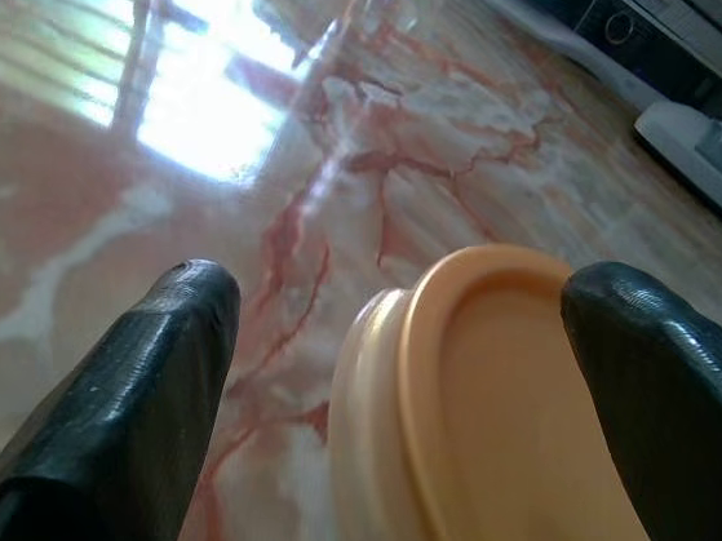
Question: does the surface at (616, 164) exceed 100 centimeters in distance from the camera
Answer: Nope

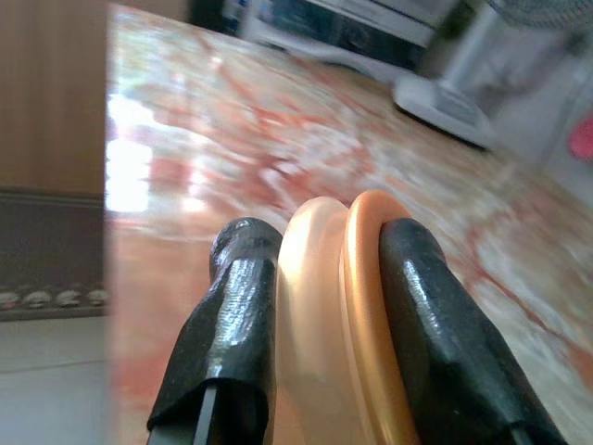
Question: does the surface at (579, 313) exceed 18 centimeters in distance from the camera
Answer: Yep

